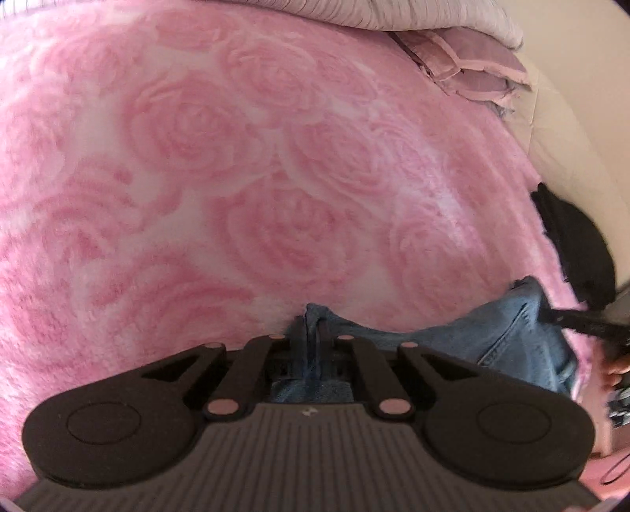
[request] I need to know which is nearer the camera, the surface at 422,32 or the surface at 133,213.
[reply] surface at 133,213
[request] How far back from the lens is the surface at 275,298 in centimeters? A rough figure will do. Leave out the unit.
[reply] 17
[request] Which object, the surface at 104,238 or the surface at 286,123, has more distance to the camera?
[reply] surface at 286,123
